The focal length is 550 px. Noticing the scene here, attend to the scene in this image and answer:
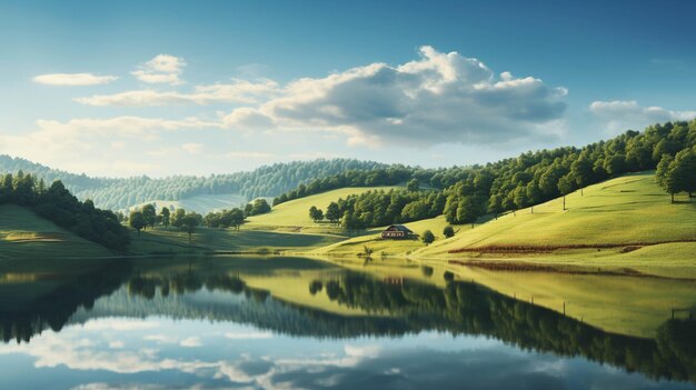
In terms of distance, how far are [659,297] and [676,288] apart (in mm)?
9225

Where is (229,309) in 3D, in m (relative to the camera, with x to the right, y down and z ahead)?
(-10.25, 9.92, 47.62)

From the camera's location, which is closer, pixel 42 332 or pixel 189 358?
pixel 189 358

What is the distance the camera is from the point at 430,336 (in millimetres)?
34125

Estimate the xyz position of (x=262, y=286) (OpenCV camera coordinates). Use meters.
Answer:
(-10.57, 11.34, 68.38)

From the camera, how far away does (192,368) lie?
1044 inches

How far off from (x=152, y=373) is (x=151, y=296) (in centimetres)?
3333

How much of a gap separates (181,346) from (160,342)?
78.9 inches

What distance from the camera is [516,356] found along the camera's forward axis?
92.5 ft

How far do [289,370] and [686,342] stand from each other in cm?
2140

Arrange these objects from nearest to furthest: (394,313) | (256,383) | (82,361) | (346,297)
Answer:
(256,383) → (82,361) → (394,313) → (346,297)

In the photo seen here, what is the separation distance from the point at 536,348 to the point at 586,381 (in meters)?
6.45

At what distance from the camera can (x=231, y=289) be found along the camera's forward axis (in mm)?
64375

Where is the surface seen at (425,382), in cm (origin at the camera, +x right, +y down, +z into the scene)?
(332, 807, 2362)

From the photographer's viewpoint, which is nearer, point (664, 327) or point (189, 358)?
point (189, 358)

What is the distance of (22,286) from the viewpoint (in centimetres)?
6369

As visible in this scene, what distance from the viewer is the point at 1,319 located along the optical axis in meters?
39.2

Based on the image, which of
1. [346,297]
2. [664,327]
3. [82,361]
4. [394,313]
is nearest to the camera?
[82,361]

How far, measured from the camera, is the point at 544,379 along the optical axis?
23781 millimetres

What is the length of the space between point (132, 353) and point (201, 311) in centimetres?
1654

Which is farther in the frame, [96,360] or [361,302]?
[361,302]

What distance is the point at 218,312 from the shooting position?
46062 mm

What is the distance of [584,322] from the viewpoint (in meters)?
36.5
